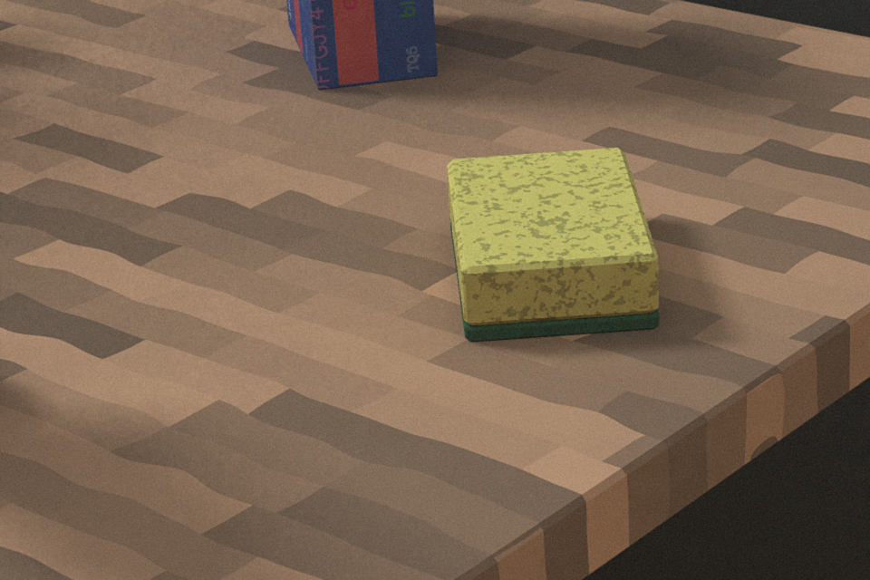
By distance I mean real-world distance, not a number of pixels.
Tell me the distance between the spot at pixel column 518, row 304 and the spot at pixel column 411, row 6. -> The distance is about 28.1 cm.
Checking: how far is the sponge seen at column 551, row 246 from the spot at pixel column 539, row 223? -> About 2.1 cm apart.
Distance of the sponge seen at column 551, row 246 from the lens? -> Roughly 87.3 cm.
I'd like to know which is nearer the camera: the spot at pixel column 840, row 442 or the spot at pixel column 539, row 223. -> The spot at pixel column 539, row 223.
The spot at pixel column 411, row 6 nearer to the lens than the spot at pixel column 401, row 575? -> no
